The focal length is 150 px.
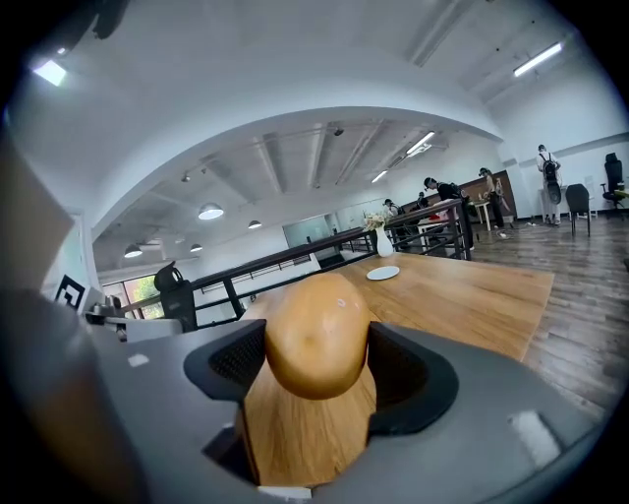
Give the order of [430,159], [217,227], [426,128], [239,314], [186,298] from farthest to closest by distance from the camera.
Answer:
[217,227] → [430,159] → [426,128] → [239,314] → [186,298]

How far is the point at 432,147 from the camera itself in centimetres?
334.6

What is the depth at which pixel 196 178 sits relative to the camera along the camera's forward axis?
3.173 metres

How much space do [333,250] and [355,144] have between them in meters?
4.646

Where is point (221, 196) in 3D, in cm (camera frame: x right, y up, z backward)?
(-344.7, 196.4, -470.9)

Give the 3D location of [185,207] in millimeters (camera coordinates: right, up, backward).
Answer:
(-4633, 1523, -4141)

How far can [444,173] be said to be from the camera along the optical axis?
3.456 m

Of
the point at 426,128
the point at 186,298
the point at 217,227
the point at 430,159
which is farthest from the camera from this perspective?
the point at 217,227

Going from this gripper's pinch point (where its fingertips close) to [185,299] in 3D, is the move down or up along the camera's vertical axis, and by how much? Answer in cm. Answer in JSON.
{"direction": "down", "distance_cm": 25.0}

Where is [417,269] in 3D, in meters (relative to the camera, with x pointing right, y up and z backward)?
(0.448, -0.084, -0.584)

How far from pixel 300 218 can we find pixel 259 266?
18.633 ft

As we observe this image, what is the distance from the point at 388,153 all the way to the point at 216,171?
18.773 ft

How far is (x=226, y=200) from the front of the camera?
201.27 inches

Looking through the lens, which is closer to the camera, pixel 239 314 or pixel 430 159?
pixel 239 314

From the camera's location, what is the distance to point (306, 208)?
6558 mm

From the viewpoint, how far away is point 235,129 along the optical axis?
100.4 cm

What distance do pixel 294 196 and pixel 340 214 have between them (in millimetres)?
2252

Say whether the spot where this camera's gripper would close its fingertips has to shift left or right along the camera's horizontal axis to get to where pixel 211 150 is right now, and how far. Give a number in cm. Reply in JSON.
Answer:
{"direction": "left", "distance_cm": 101.5}

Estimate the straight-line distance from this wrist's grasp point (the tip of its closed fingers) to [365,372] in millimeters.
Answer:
228

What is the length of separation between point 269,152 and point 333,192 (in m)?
3.587

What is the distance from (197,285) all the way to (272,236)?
5.804m

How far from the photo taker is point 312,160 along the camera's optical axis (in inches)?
185.42

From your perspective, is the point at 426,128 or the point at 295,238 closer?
the point at 426,128

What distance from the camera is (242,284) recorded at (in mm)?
6467

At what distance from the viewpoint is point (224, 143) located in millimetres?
1107

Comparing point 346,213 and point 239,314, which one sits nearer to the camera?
point 239,314

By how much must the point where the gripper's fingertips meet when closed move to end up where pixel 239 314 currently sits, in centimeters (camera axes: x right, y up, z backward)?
(-64.1, -48.8, -100.7)
